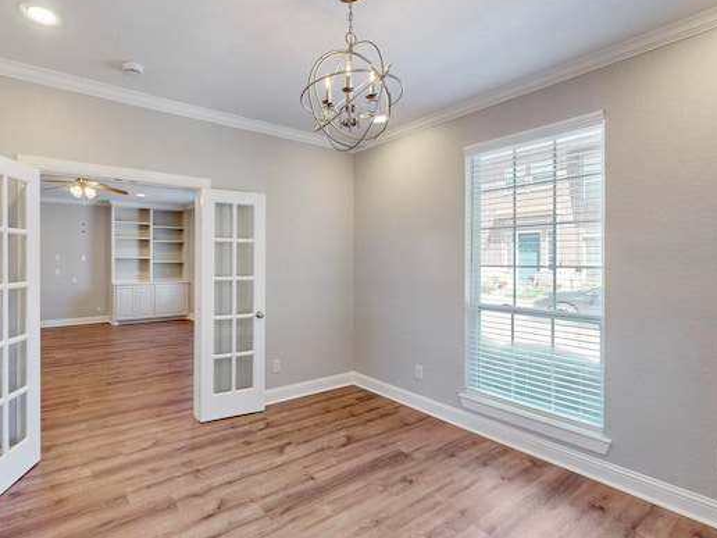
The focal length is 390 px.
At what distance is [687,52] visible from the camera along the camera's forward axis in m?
2.29

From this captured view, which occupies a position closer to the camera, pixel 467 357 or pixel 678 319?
pixel 678 319

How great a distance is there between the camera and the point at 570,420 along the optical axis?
2.82 m

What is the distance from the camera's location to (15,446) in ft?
8.10

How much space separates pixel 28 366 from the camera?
258 centimetres

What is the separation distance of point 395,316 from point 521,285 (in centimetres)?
138

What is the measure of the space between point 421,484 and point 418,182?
2544 mm

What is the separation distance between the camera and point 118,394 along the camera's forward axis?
13.5 ft

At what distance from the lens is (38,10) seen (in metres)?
2.04

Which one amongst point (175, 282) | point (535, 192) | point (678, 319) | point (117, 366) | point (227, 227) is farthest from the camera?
point (175, 282)

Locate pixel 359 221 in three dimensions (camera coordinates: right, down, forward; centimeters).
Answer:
(0, -55, 448)

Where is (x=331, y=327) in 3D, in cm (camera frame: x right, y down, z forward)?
(-31, 65, 441)

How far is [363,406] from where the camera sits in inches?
154

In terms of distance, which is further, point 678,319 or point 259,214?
point 259,214

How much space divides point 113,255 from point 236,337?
608 cm

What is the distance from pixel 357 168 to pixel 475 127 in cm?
153

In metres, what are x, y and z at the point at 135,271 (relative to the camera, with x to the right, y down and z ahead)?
(-5.10, 0.06, 8.72)

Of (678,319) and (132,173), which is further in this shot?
(132,173)

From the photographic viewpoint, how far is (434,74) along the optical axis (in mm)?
2819

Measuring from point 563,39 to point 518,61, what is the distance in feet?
1.01

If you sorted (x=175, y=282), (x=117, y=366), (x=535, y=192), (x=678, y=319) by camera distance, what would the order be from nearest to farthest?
(x=678, y=319)
(x=535, y=192)
(x=117, y=366)
(x=175, y=282)

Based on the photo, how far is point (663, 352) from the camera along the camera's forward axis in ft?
7.89

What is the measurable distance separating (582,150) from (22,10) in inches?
138
